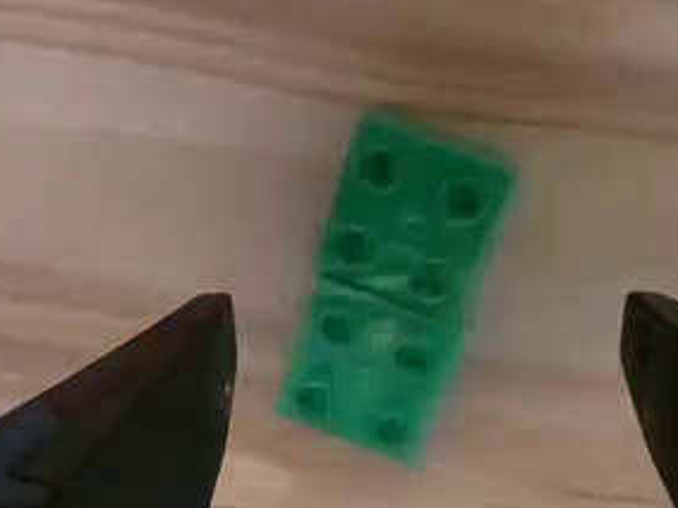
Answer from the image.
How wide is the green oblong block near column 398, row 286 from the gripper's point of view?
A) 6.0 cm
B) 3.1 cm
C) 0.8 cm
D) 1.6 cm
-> B
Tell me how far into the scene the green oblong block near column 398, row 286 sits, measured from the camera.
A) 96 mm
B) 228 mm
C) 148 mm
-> C
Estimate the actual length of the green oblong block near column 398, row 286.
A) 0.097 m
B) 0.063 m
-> B
